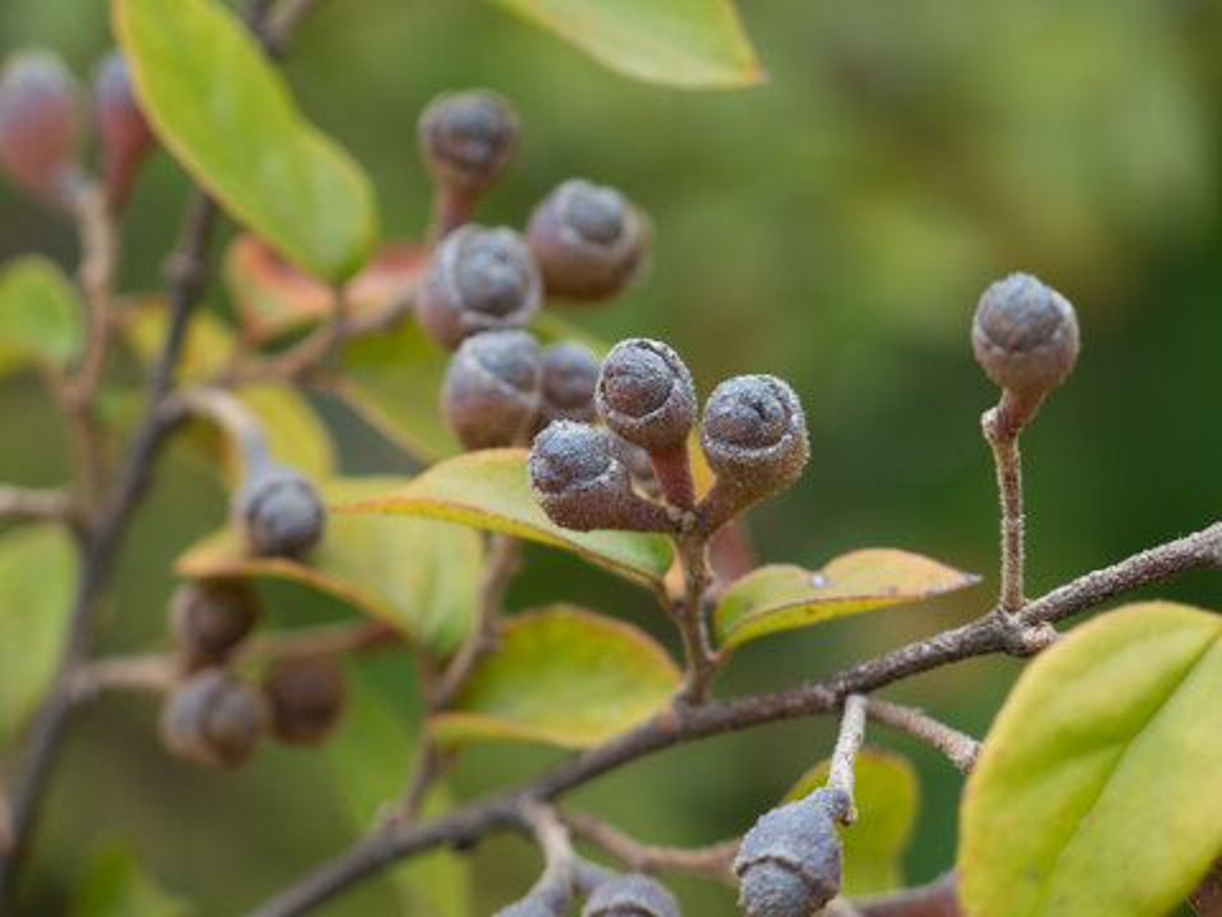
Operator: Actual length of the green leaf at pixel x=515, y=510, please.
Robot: approx. 0.024 m
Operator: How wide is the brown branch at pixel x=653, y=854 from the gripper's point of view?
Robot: approx. 0.002 m
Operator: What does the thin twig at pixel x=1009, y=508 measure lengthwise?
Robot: approx. 0.014 m
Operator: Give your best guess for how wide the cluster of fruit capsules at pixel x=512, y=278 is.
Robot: approx. 0.018 m
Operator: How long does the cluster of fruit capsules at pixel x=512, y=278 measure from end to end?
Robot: approx. 0.028 m
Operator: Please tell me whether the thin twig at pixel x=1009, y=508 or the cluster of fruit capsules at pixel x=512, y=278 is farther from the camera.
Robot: the cluster of fruit capsules
